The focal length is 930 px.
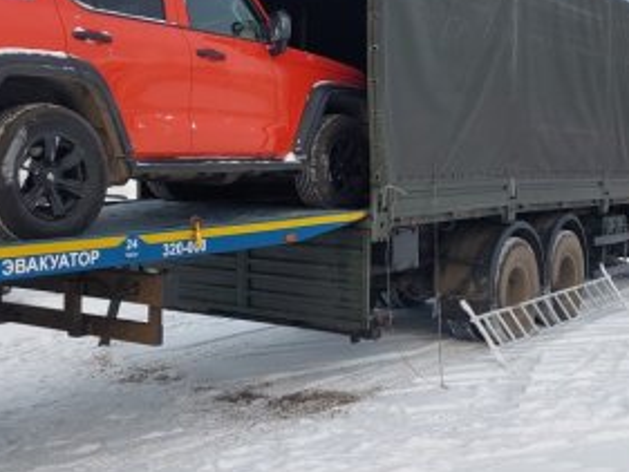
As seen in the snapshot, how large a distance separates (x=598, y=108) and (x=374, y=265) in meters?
4.13

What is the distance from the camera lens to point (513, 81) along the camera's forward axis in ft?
26.8

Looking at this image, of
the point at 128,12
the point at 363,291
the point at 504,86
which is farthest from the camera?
the point at 504,86

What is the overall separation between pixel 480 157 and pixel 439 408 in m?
2.37

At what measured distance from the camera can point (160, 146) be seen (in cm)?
535

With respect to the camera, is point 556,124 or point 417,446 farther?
point 556,124

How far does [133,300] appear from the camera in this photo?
5.38m

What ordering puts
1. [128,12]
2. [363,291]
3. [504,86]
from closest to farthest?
[128,12]
[363,291]
[504,86]

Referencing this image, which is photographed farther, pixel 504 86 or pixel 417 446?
pixel 504 86

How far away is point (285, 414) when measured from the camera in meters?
6.27

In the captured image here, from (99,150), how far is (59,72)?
45 centimetres

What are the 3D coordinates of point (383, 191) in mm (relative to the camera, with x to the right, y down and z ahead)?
(488, -315, 6524)

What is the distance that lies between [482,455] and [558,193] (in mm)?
4428

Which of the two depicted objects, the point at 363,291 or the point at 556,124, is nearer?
the point at 363,291

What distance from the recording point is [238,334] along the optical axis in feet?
30.3

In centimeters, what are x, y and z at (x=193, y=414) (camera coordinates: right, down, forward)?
(-81, 120, 635)

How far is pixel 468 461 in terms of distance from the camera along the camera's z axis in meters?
5.12

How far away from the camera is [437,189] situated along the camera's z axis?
7.19 m

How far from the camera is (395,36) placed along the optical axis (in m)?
6.60

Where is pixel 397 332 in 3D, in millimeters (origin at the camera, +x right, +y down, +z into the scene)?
(823, 950, 9274)

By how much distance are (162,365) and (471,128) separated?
10.6 ft

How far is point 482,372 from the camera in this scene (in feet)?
24.1

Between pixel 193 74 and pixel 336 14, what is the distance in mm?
3551
